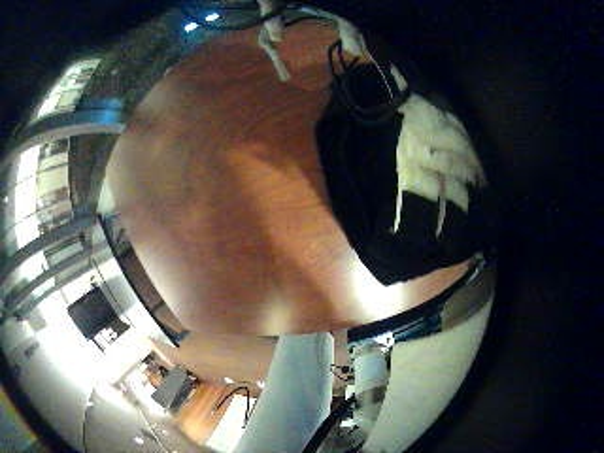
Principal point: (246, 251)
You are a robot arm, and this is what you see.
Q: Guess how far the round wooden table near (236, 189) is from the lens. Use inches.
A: 7.2
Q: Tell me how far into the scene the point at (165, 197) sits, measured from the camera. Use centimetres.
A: 23.6
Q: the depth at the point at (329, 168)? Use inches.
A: 5.1
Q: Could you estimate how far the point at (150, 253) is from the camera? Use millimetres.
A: 327
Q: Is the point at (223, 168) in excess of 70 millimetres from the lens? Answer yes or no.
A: yes
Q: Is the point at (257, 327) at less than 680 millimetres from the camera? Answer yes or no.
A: yes
